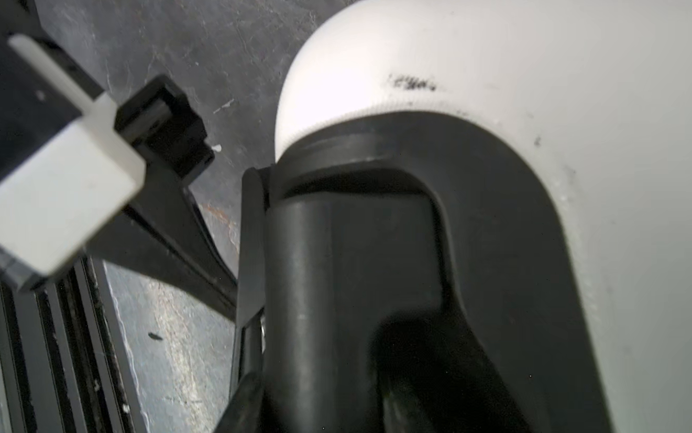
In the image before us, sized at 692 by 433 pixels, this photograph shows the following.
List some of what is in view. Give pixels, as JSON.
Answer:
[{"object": "black handle", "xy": [347, 280]}]

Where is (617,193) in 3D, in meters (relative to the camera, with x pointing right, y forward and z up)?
(0.065, 0.088, 0.006)

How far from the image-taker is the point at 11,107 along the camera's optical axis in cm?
6.7

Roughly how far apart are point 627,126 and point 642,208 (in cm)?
2.0

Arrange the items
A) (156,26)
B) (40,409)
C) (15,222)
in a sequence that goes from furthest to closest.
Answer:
(156,26) > (40,409) > (15,222)

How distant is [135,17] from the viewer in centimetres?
37.5

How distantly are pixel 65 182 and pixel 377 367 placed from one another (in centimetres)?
7.9

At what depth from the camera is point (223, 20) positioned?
0.378m

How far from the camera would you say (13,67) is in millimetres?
65

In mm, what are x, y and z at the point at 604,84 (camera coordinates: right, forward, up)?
(68, 96, 33)

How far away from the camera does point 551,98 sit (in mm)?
93

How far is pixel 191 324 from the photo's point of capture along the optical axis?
31.5 centimetres

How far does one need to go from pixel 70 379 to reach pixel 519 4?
0.400m

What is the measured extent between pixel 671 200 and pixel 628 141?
1.6cm

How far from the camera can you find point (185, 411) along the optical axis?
30.2 centimetres

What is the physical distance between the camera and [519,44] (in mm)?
97

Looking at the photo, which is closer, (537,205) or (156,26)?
(537,205)

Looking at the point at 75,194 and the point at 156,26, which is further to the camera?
the point at 156,26
